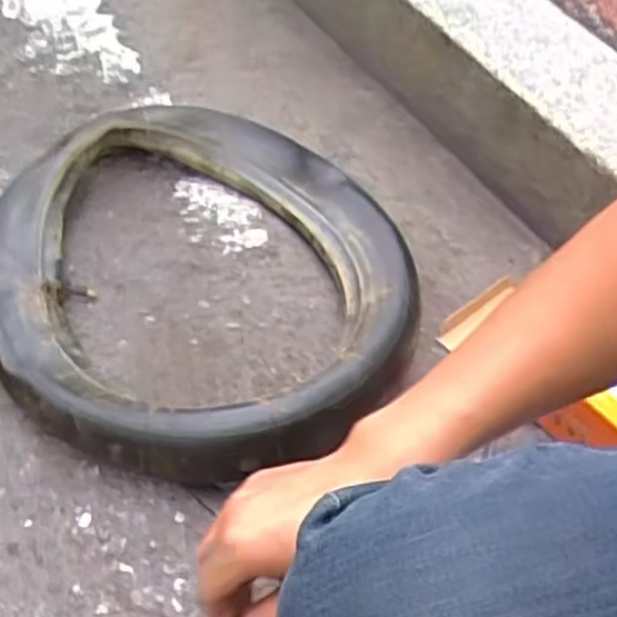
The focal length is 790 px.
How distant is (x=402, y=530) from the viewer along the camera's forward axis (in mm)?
267

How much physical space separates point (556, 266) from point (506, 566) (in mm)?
228

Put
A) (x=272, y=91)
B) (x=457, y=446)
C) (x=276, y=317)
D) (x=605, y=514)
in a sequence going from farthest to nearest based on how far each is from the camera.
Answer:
1. (x=272, y=91)
2. (x=276, y=317)
3. (x=457, y=446)
4. (x=605, y=514)

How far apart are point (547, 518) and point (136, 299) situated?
1.816 feet

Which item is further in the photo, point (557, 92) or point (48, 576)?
point (557, 92)

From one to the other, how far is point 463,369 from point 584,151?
0.39m

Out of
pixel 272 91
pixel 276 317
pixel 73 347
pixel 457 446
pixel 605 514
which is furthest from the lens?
pixel 272 91

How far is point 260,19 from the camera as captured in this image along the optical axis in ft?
3.51

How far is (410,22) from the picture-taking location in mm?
907

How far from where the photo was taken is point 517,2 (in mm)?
877

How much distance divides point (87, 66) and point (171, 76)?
0.334 ft

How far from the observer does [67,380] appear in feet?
2.09

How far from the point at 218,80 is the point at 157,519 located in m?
0.57

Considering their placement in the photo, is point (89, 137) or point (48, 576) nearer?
point (48, 576)

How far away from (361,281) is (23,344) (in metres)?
0.32

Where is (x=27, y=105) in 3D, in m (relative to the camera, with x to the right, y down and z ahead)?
(-0.327, -0.236, 0.916)

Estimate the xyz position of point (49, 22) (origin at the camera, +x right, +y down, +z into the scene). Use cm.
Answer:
(-32.6, -35.7, 100.1)

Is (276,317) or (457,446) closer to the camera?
(457,446)

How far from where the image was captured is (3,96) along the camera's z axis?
3.039 ft

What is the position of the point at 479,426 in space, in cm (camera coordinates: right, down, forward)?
(8.9, 6.2, 42.0)

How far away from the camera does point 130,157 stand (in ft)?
2.80

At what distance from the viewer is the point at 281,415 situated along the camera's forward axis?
614 mm

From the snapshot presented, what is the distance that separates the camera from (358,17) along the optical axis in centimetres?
95.9
